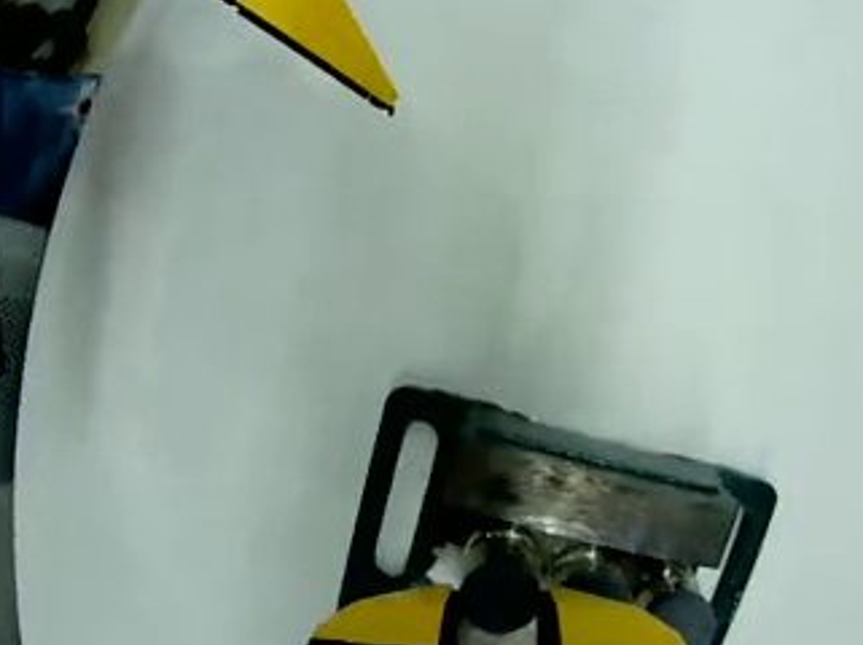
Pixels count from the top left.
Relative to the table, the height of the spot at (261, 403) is 0.0 cm.
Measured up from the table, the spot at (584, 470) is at 4.2 cm.
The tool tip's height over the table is 5.8 cm.
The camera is 18.6 cm above the table.
